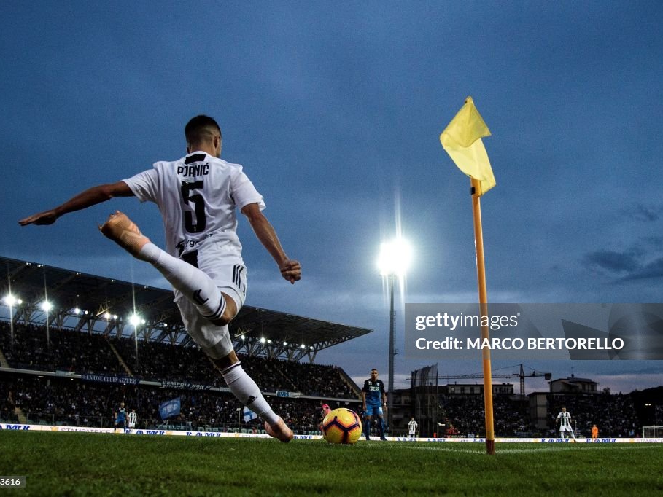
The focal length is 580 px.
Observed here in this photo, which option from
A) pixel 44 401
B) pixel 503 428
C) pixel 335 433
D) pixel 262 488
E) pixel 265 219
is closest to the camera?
pixel 262 488

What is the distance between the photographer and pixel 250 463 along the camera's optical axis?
16.1ft

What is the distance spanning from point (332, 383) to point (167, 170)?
178 feet

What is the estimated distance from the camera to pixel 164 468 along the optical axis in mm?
4208

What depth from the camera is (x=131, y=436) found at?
9.00 meters

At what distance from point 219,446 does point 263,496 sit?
388 centimetres

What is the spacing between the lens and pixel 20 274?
1431 inches

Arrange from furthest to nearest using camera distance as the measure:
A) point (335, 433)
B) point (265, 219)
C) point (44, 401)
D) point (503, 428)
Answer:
point (503, 428)
point (44, 401)
point (335, 433)
point (265, 219)

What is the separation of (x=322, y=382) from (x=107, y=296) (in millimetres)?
23193

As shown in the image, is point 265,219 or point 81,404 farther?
point 81,404

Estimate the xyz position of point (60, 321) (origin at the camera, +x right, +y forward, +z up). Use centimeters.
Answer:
(-1982, 4207, -530)

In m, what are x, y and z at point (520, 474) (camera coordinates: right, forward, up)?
(1.61, 4.90, -1.92)

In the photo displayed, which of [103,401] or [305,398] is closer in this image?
[103,401]

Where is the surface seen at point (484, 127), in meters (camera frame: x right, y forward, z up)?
(2.02, 7.60, 1.59)

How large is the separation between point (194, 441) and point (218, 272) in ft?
14.5

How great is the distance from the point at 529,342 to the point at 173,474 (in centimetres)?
3465

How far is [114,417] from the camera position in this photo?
1332 inches

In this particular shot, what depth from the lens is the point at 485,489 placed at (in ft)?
13.2

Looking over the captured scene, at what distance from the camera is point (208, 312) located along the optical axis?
4188 mm

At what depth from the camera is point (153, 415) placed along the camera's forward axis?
1580 inches

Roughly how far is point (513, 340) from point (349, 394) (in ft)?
82.1

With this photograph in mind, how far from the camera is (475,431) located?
48305 mm

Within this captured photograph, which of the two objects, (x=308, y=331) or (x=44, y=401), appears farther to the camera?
(x=308, y=331)
